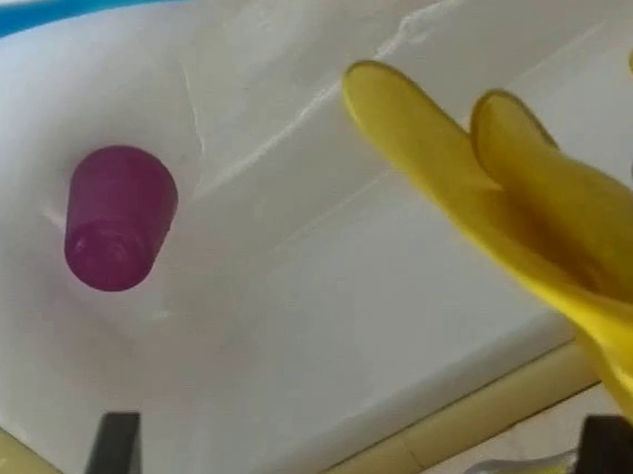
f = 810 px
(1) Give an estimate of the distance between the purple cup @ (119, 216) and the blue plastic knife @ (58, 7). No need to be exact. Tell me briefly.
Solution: The distance is about 13cm.
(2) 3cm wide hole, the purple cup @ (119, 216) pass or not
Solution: No.
